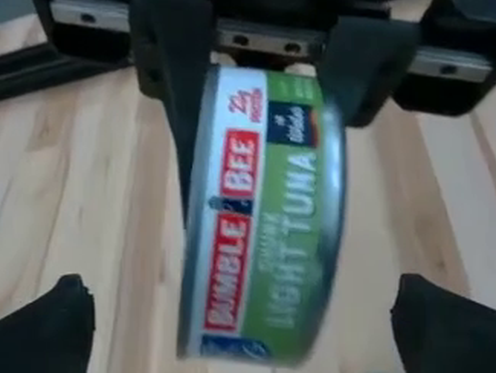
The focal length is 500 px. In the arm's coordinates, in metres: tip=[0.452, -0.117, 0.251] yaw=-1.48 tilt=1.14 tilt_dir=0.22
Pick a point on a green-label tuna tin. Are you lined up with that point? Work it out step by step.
Green-label tuna tin: pixel (269, 170)
Spot straight below the gripper: (257, 339)
Error right in the picture: about 0.011 m
Error up in the picture: about 0.028 m
Picture right, in the arm's axes = (cos(yaw), sin(yaw)) = (cos(-1.48), sin(-1.48)) = (0.091, -0.996)
Picture up, in the arm's axes = (-sin(yaw), cos(yaw)) = (0.996, 0.091)
Move = error right * picture right + error up * picture up = 0.011 * (0.091, -0.996) + 0.028 * (0.996, 0.091) = (0.029, -0.008) m
New position = tip + move = (0.452, -0.117) + (0.029, -0.008) = (0.481, -0.125) m
Length of the move = sqrt(0.029^2 + (-0.008)^2) = 0.030 m
Lined up (within 0.02 m)? 0.030 >= 0.02, so no
